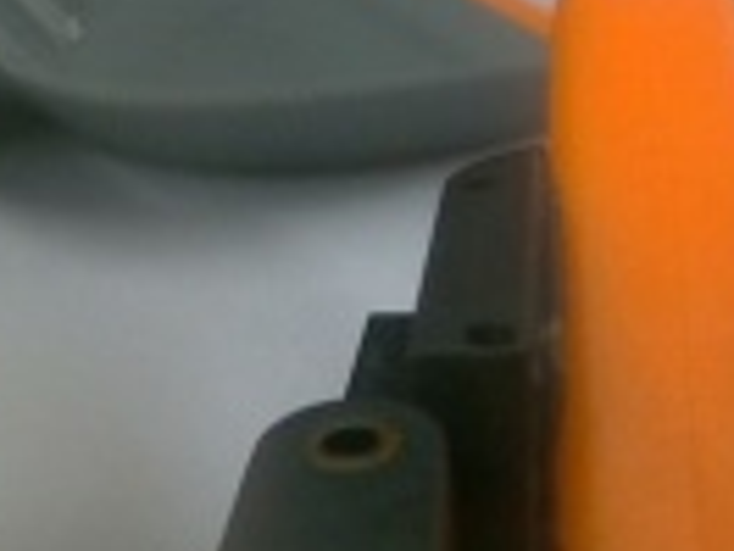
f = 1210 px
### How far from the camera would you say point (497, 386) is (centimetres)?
around 7.5 centimetres

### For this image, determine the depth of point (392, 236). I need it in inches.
around 10.5 inches

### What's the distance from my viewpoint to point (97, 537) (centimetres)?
around 21.1 centimetres

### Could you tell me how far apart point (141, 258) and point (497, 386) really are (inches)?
around 8.1 inches

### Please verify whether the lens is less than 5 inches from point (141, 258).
no

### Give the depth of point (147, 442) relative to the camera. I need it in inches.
around 8.9 inches

